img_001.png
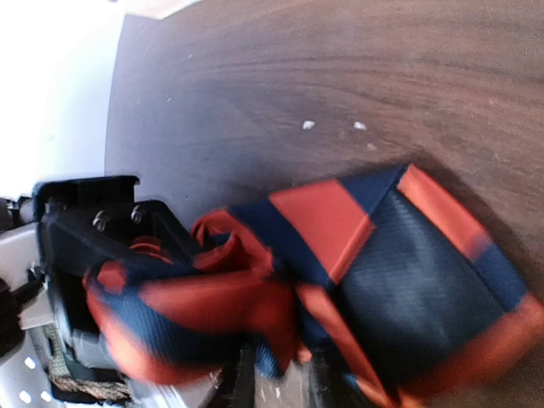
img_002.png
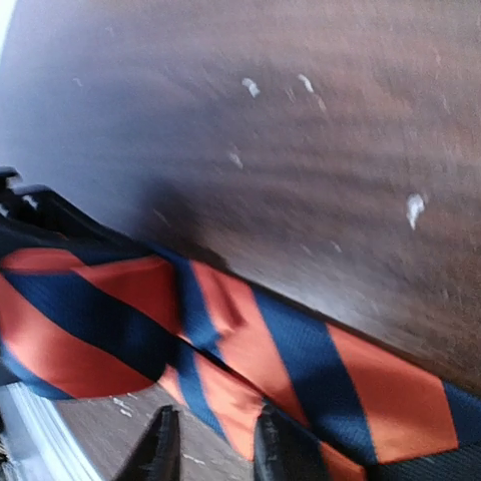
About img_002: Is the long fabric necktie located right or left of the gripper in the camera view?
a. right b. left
b
